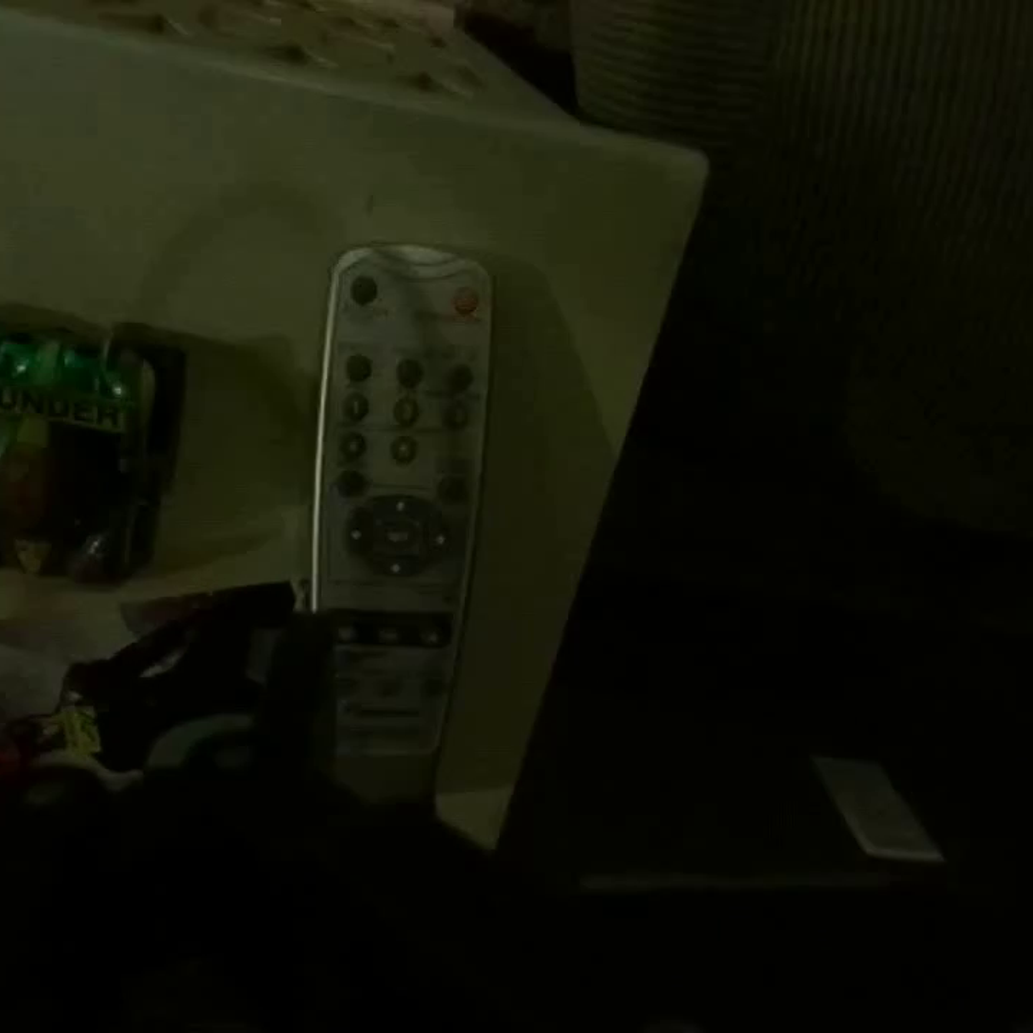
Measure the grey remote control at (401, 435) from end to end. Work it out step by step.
True span ≈ 14.9 cm
Endpoints: (380, 755), (415, 245)
Apparent span = sqrt((415 - 380)^2 + (755 - 245)^2) = 511 px
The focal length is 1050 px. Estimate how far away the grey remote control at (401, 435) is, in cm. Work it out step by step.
Depth = focal length * true span / apparent span = 1050 * 14.9 / 511 = 30.6 cm
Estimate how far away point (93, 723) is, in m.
0.34
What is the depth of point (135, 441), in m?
0.28
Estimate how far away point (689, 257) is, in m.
0.41
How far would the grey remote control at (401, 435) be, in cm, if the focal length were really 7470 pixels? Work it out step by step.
Depth = focal length * true span / apparent span = 7470 * 14.9 / 511 = 217.8 cm
